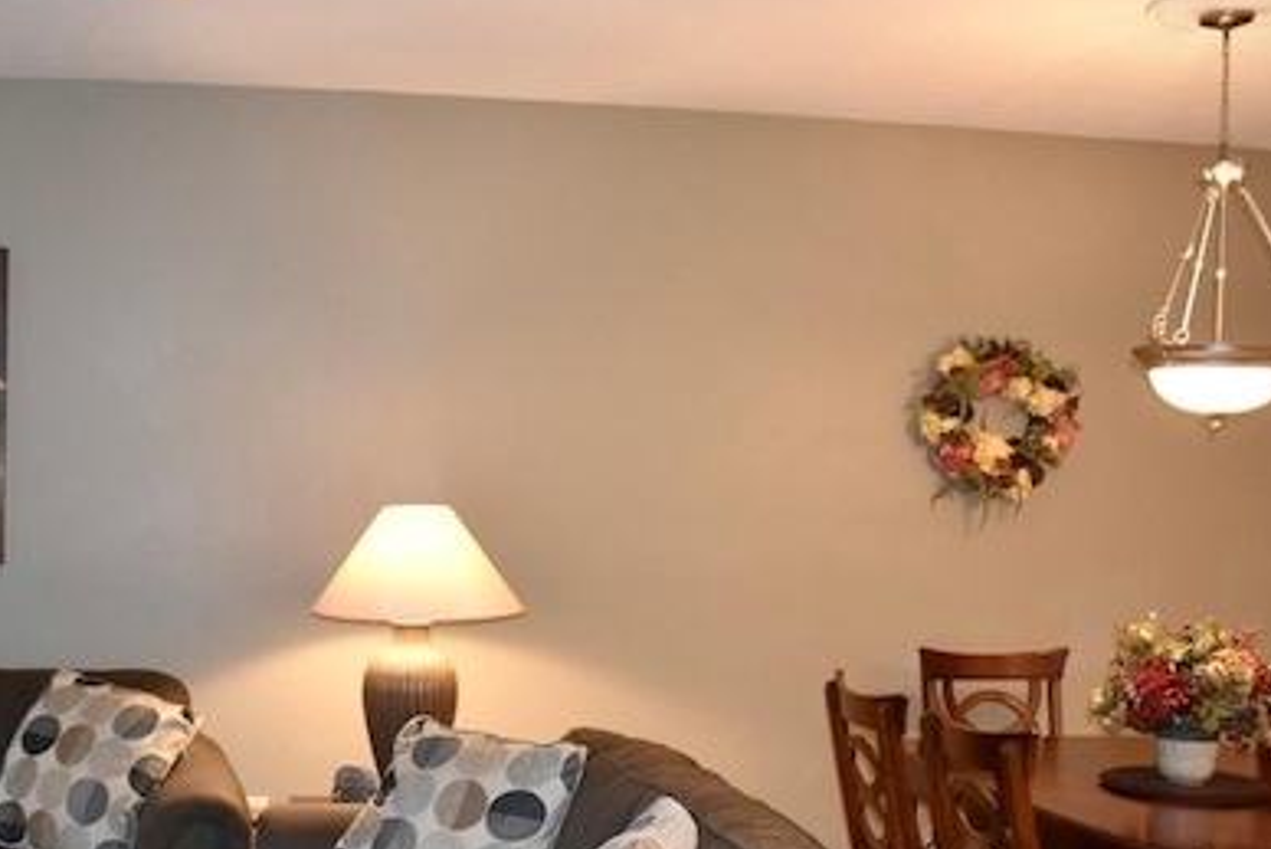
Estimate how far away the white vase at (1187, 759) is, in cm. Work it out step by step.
Endpoints: (1155, 762), (1217, 762)
True size ≈ 13.8 cm
Apparent size = 1217 - 1155 = 62 px
Focal length ≈ 1630 px
Depth = focal length × true size / apparent size = 1630 × 13.8 / 62 = 362.8 cm
